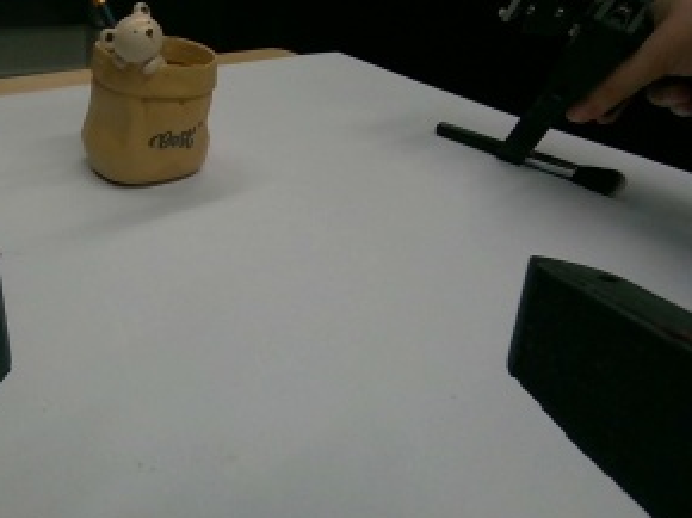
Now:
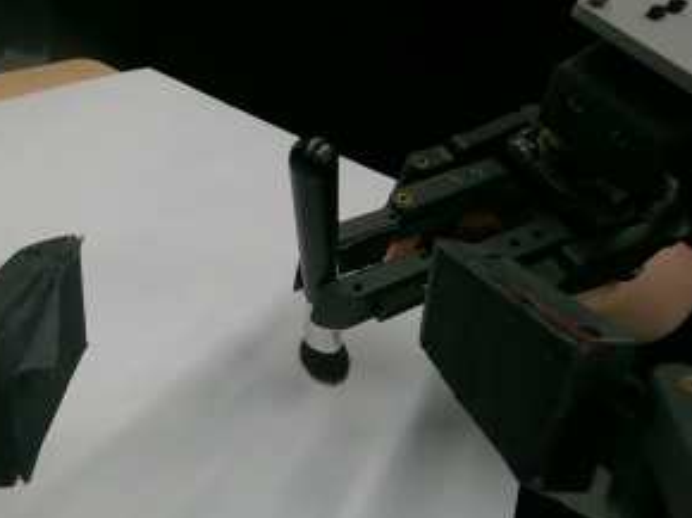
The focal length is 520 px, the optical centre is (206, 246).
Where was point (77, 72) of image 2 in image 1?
[268, 56]
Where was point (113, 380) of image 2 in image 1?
[359, 235]
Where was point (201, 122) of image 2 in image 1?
[389, 90]
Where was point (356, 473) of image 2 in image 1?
hidden
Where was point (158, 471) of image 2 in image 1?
[410, 290]
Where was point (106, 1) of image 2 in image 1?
[265, 21]
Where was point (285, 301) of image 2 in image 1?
[495, 210]
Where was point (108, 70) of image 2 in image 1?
[294, 56]
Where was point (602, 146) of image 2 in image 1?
out of view
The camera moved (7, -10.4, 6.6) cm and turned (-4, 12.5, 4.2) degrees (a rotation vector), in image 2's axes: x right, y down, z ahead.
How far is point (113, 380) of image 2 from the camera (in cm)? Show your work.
In image 1: (359, 235)
Lens distortion: small
Corrected for the turn = (359, 235) rotated by (4, -12.5, -4.2) degrees = (239, 193)
Parallax in y = 193 − 380 = -187 px
Pixels from centre = 193 − 246 = -53 px
Depth = (focal length × move down − pixels from centre × move ahead) ÷ parallax = (520 × (-10.4) − (-53) × 6.6) ÷ (-187) = (-5408 − (-349.8)) ÷ (-187) = -5058.2 ÷ (-187) = 27.0 cm
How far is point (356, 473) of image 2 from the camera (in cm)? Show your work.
In image 1: hidden, so can't triangulate
Depth ≈ 25.3 cm
